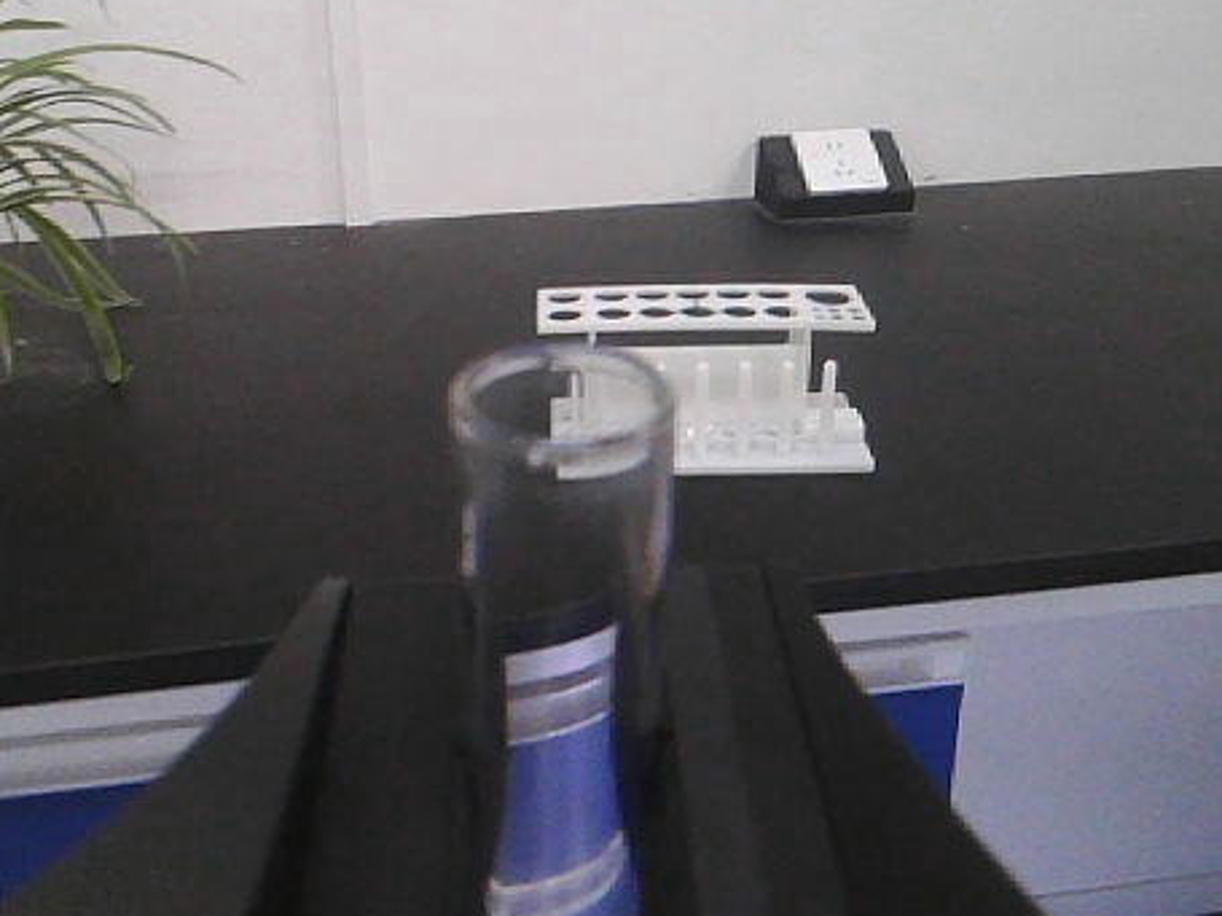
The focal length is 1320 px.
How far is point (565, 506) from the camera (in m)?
0.091
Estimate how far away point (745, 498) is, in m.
0.831
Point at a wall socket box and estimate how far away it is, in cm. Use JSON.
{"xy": [815, 170], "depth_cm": 137.9}
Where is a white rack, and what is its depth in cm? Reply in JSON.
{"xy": [750, 417], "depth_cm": 89.9}
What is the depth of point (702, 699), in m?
0.097
